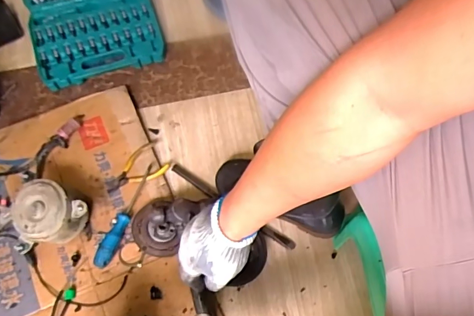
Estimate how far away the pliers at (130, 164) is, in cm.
76.4
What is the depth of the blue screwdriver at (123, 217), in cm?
73.1
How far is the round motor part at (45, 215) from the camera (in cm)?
69.8
